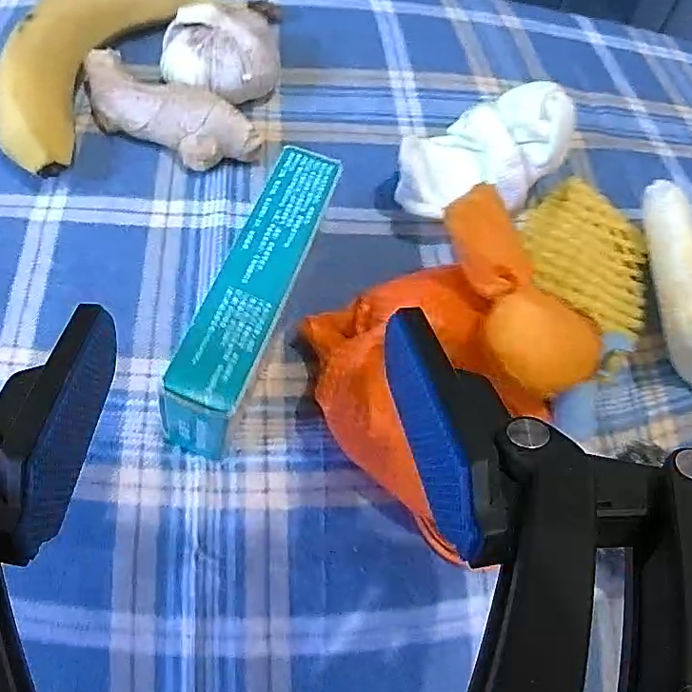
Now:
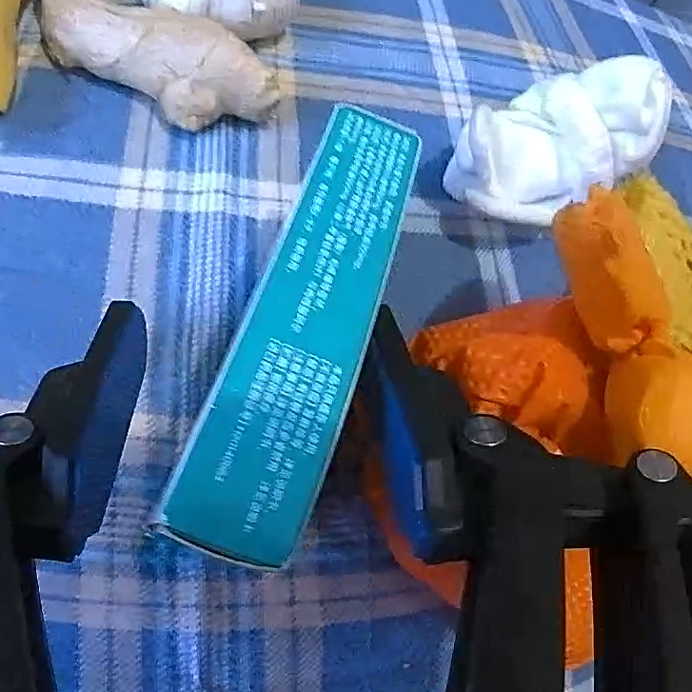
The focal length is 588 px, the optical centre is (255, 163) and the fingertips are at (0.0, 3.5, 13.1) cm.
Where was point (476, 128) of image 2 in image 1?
[402, 152]
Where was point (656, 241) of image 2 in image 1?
[576, 228]
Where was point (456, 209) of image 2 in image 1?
[403, 216]
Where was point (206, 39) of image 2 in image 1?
[205, 105]
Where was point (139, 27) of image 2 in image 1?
[159, 99]
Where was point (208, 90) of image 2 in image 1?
[210, 142]
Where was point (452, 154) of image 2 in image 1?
[400, 174]
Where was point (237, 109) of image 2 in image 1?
[231, 154]
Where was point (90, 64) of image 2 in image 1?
[127, 128]
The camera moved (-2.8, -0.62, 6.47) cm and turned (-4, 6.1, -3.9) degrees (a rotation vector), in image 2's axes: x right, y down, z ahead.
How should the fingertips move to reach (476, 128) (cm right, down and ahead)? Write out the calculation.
Match in image 1: (402, 152)
Lens distortion: small
Without the rotation = (402, 152) rotated by (4, -6.1, 3.9) degrees = (339, 119)
Shift in x = 339 - 476 = -137 px
Pixels from centre = 339 - 255 = 84 px
Depth = (focal length * move right - pixels from centre * move ahead) / shift = (588 * (-2.8) - 84 * 6.47) / (-137) = (-1646.4 - 543.48) / (-137) = -2189.88 / (-137) = 16.0 cm
Right of the camera ~ 6.3 cm
Down from the camera ~ -1.0 cm
From the fingertips = (right, down, depth) - fingertips = (6.3, -1.0, 16.0) - (0.0, 3.5, 13.1) = (6.3, -4.5, 2.9) cm
Between the fingers? no
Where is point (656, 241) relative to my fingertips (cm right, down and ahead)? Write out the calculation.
Match in image 1: (576, 228)
Lens distortion: too large to triangulate
Estimated depth ~ 15.9 cm
Right of the camera ~ 13.2 cm
Down from the camera ~ 2.5 cm
From the fingertips = (right, down, depth) - fingertips = (13.2, 2.5, 15.9) - (0.0, 3.5, 13.1) = (13.2, -1.0, 2.8) cm
Between the fingers? no
